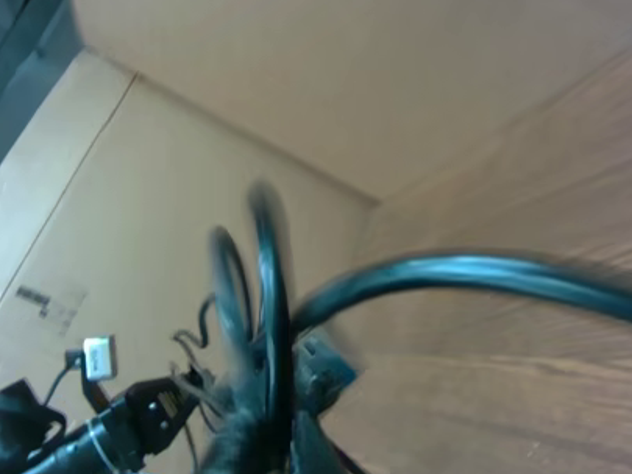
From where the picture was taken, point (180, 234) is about 111.4 cm away.
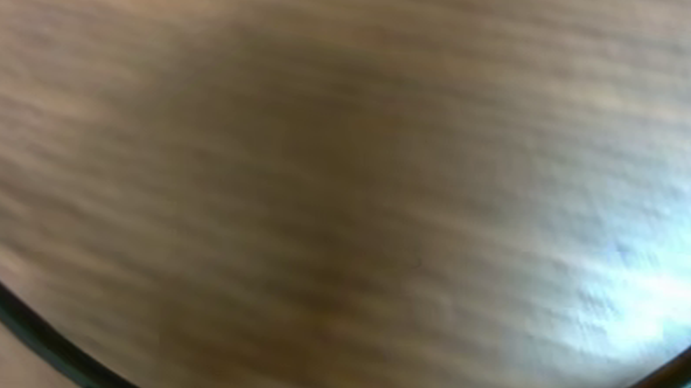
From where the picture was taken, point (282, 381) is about 11.4 cm away.
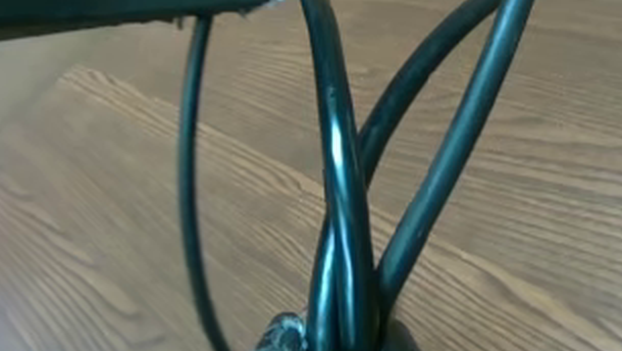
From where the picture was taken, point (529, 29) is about 53.8 cm away.
